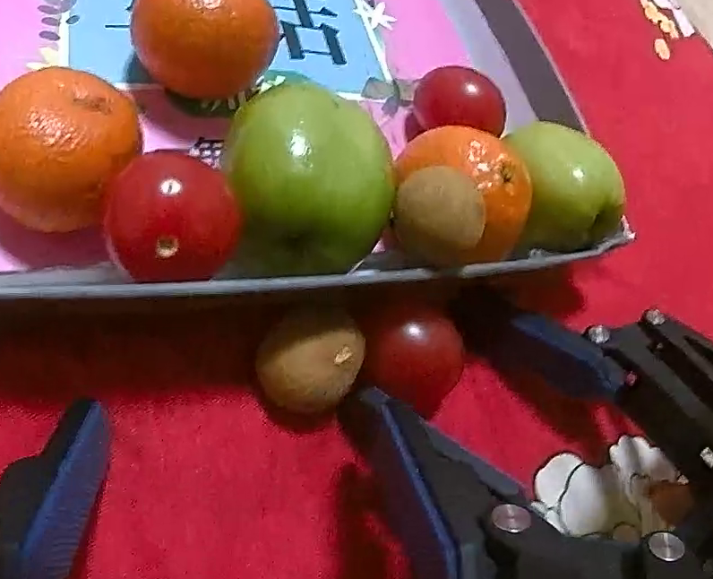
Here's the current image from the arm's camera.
[request] For the spot at pixel [432, 557] and the spot at pixel [155, 511], which is farther from the camera?
[reply] The spot at pixel [155, 511].
[request] I'd like the distance from the camera to the kiwi at [311, 359]. Give it in cm.
[reply] 12.8 cm.
[request] Judging from the image, how far is the kiwi at [311, 359] from the spot at pixel [188, 246]? Give it in cm.
[reply] 4.3 cm.
[request] Is the spot at pixel [46, 301] less than 3.7 cm away from where the picture was taken?
[reply] No.
[request] What is the distance between the camera and the spot at pixel [188, 246]? Give it in cm.
[reply] 10.0 cm.
[request] what depth is the spot at pixel [135, 154] at
Give it in cm.
[reply] 11.2 cm.
[request] Which is at a greater distance from the camera, the spot at pixel [678, 279] or the spot at pixel [184, 308]?
[reply] The spot at pixel [678, 279].
[request] Q: distance between the spot at pixel [432, 557] and the spot at pixel [678, 279]? Give it in cm.
[reply] 21.7 cm.
